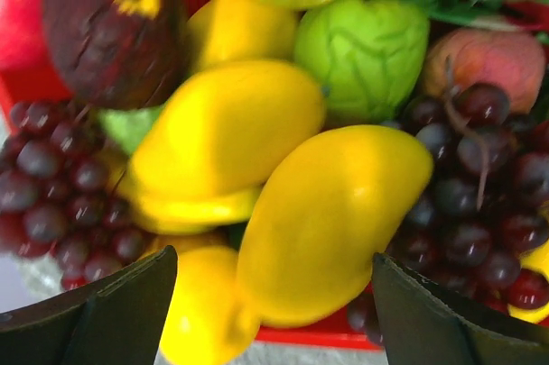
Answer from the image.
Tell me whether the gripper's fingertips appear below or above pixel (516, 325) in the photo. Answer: above
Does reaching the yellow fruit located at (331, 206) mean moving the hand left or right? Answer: right
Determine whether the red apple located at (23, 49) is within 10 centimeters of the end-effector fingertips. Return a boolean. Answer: false
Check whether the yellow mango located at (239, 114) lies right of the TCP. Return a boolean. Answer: false
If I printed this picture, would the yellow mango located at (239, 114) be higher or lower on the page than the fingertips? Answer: higher
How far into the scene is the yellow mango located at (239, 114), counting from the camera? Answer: roughly 14.9 centimeters
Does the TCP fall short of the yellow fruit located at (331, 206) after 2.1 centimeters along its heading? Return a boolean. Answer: false
